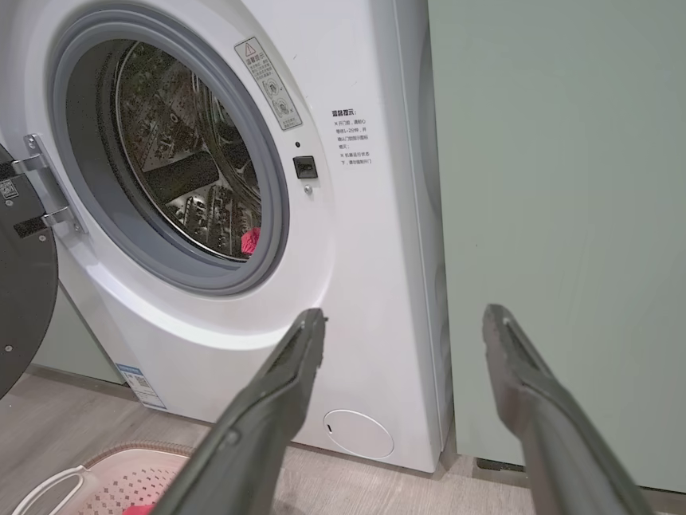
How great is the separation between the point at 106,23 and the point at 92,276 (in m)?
0.37

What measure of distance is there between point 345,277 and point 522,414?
1.163 feet

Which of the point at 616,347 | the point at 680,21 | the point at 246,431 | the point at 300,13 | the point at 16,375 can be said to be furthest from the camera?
the point at 16,375

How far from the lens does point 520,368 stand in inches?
2.92

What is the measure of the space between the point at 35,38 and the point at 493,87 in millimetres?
496

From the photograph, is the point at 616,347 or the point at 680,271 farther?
the point at 616,347

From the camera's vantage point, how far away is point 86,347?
78.8 cm

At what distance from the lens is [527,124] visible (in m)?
0.28

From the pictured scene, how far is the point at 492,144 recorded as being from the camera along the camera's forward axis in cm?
29.8

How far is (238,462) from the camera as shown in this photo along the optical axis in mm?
64

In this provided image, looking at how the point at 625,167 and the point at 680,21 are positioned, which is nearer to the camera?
the point at 680,21

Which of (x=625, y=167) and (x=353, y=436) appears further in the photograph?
(x=353, y=436)

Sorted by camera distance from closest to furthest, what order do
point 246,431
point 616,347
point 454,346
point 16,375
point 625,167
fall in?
point 246,431, point 625,167, point 616,347, point 454,346, point 16,375

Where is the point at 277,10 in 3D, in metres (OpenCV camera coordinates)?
(-0.051, -0.195, 0.311)

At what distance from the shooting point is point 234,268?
587mm

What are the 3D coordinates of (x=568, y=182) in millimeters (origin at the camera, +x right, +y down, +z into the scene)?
(181, -60, 288)

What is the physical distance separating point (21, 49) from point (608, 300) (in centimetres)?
68.0

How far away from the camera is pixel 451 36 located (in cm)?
27.3

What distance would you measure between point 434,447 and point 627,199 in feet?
1.39

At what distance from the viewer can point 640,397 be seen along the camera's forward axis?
1.166 feet

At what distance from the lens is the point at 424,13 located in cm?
28.4

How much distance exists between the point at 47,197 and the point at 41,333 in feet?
0.62

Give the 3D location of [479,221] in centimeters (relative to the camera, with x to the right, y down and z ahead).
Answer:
(12.2, -3.2, 33.5)
